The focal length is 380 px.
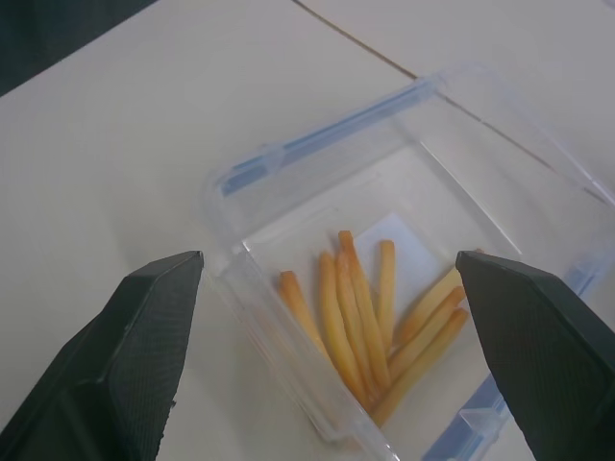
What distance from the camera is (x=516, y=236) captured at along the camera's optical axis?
250 millimetres

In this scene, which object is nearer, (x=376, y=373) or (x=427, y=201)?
(x=376, y=373)

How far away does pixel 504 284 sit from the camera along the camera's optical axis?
8.0 cm

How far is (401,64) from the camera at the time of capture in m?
0.285

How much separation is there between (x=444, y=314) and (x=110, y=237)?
170 millimetres

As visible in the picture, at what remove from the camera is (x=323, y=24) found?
0.942 ft

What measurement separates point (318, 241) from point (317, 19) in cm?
18.7

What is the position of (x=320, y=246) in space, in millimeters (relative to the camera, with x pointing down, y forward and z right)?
(8, 207, 7)

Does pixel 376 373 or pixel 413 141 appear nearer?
pixel 376 373

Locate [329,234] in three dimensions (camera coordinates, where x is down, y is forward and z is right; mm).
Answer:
(2, 212, 12)

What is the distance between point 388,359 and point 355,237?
2.65 inches

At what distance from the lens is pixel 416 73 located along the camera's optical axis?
0.931 ft

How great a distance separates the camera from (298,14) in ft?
0.936

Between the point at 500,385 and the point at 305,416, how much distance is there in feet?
0.340

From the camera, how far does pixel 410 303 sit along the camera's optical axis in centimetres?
20.5

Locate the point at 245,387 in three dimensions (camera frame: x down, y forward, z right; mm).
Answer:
(67, 161, -27)

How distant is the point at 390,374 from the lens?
18.2 cm

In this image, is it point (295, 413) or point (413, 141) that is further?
point (413, 141)

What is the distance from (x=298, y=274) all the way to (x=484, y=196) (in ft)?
0.484

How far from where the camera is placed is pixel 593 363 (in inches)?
2.29

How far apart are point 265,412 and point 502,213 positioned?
0.651 feet
